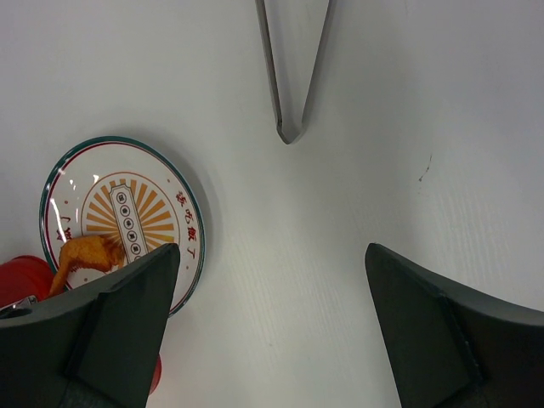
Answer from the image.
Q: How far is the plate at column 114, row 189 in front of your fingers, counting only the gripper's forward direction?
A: 6.3 inches
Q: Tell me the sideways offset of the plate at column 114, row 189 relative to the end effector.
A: 6.6 inches left
